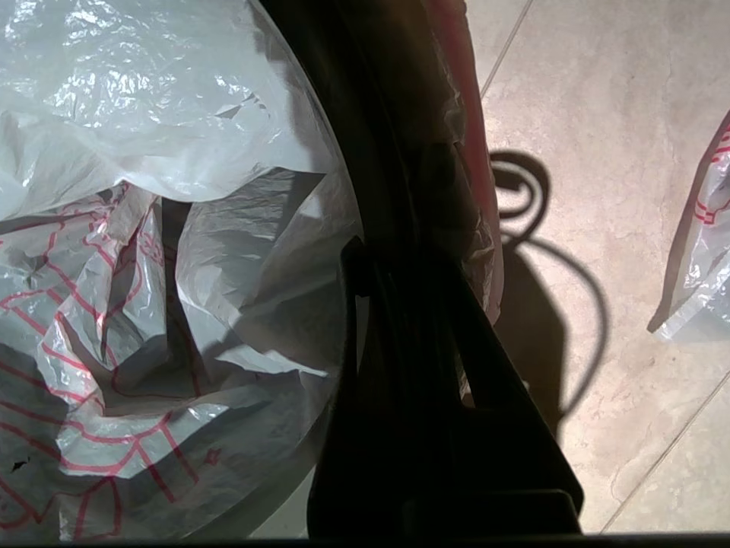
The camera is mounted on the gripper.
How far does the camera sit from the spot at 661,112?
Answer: 36.1 cm
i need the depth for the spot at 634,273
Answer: 39.7 cm
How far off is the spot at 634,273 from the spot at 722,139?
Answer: 11.6 cm
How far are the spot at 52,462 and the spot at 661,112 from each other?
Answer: 43.2 cm
